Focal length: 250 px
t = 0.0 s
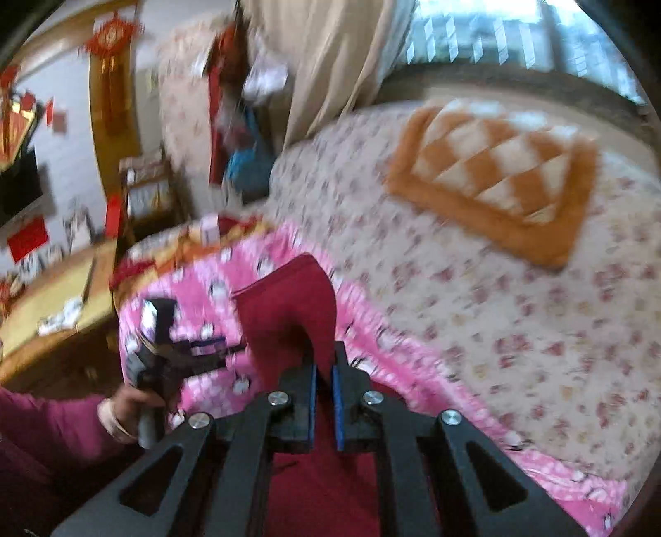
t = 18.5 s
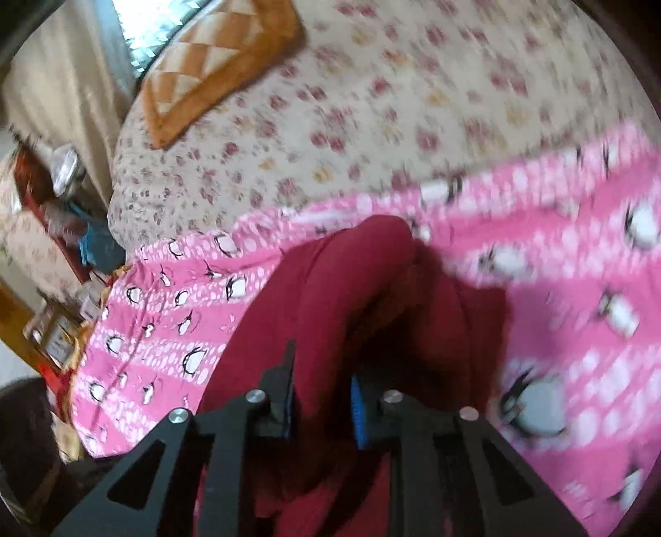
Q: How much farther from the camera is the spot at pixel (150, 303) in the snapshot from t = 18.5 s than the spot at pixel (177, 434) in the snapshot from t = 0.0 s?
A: 462 millimetres
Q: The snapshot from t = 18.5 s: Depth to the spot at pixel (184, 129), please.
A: Roughly 374 millimetres
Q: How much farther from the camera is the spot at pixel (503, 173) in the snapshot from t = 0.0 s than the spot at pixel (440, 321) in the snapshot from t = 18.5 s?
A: 185 millimetres
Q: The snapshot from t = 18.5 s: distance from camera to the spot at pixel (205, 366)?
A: Roughly 288 millimetres
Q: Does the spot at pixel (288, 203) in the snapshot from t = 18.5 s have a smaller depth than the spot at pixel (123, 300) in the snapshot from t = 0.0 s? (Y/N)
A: Y
